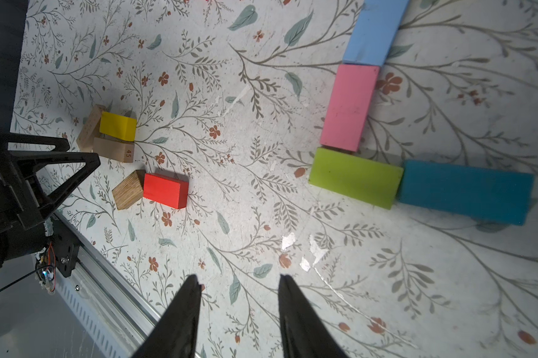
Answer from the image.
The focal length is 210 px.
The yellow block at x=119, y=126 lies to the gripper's left.
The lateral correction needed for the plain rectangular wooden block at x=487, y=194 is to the right.
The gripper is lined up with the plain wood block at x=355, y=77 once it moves 8.7 cm to the right and 7.3 cm up.
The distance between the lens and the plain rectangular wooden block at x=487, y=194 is 13.1 cm.
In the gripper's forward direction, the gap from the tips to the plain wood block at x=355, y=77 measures 11.1 cm.
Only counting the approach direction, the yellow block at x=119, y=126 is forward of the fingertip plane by 21.9 cm.
